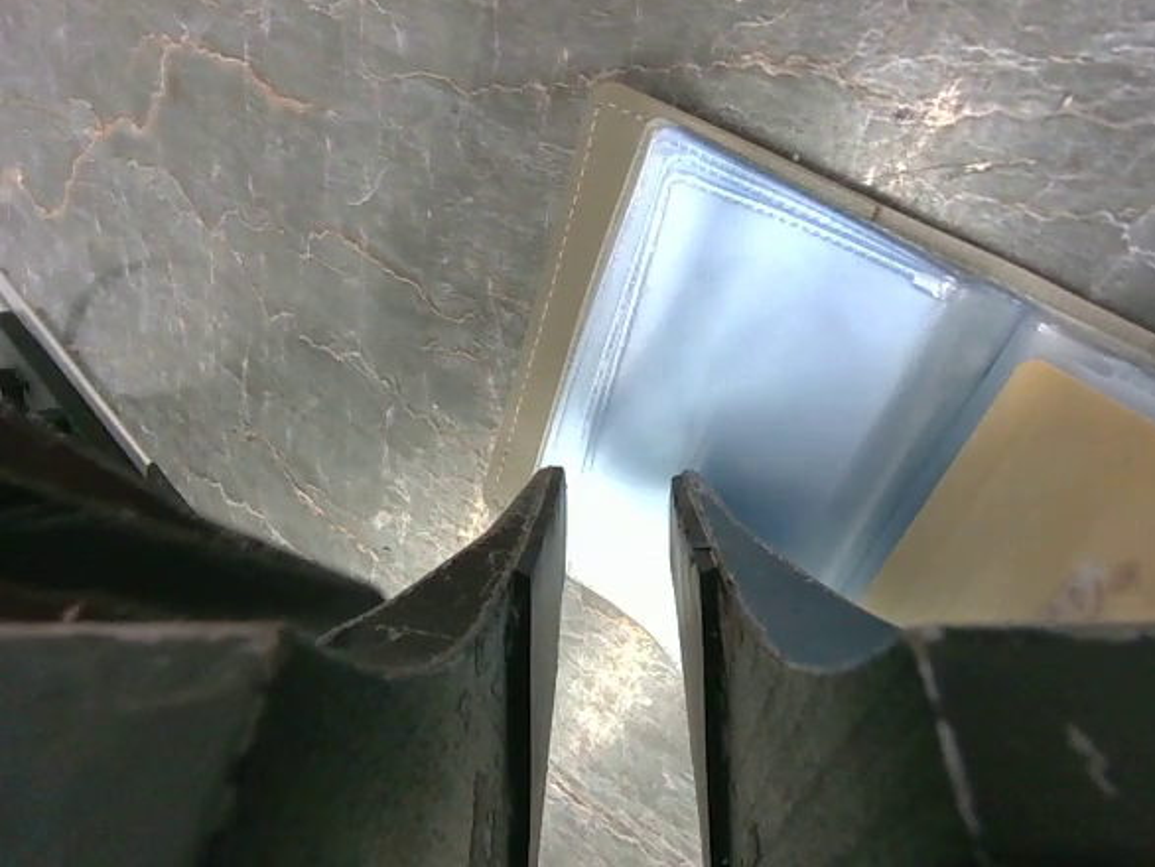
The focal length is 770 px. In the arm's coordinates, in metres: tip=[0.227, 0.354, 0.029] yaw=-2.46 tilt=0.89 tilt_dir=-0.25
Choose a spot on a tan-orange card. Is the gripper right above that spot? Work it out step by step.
Tan-orange card: at (1075, 511)
Where the gripper would land: (644, 475)
Offset right in the picture ≈ 0.077 m
Offset up in the picture ≈ 0.009 m (measured in the arm's xy plane; from this camera angle, the point appears below the landing spot)
Picture right, in the arm's axes = (cos(yaw), sin(yaw)) = (cos(-2.46), sin(-2.46)) = (-0.777, -0.630)
Picture up, in the arm's axes = (-sin(yaw), cos(yaw)) = (0.630, -0.777)
Move = offset right × picture right + offset up × picture up = 0.077 × (-0.777, -0.630) + 0.009 × (0.630, -0.777) = (-0.054, -0.056) m
Goal = tip + move = (0.227, 0.354) + (-0.054, -0.056) = (0.173, 0.298) m
Distance to move = √((-0.054)² + (-0.056)²) = 0.078 m
Lined up (within 0.02 m)? 0.078 ≥ 0.02, so no
